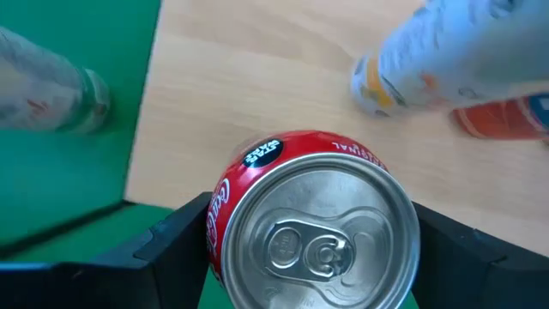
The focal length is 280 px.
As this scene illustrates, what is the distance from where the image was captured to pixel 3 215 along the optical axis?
231 millimetres

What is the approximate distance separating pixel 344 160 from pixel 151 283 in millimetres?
53

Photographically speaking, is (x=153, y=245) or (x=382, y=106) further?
(x=382, y=106)

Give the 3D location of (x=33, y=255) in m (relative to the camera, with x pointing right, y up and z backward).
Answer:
(-0.208, -0.084, -0.235)

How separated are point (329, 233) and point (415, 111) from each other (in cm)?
12.2

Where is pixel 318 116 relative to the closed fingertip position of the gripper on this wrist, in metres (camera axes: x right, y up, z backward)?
(0.021, 0.050, -0.102)

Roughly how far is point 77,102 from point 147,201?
83 mm

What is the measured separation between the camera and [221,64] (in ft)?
0.67

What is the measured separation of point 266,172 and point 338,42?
0.17 meters

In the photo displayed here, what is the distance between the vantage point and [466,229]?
73mm

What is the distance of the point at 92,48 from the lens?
23.5cm

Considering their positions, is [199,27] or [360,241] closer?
[360,241]

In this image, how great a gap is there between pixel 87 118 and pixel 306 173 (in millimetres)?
209

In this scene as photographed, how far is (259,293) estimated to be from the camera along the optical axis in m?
0.07

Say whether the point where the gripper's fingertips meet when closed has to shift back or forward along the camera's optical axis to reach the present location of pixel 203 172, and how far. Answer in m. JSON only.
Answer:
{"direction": "forward", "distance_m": 0.094}

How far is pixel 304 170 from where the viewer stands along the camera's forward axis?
73 millimetres

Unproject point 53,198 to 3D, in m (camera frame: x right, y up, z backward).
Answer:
(-0.191, -0.035, -0.235)

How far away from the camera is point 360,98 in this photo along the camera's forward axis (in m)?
0.20

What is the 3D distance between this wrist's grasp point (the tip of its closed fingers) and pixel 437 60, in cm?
8.3

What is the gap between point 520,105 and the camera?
0.525 ft

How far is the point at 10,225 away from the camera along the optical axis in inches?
9.13

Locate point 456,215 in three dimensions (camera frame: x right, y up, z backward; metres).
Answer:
(0.147, -0.048, -0.226)

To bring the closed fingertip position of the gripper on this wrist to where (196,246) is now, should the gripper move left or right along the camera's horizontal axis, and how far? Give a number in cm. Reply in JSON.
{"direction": "left", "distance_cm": 3.4}

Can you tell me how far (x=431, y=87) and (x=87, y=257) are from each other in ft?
0.95

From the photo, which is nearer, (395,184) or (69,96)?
(395,184)
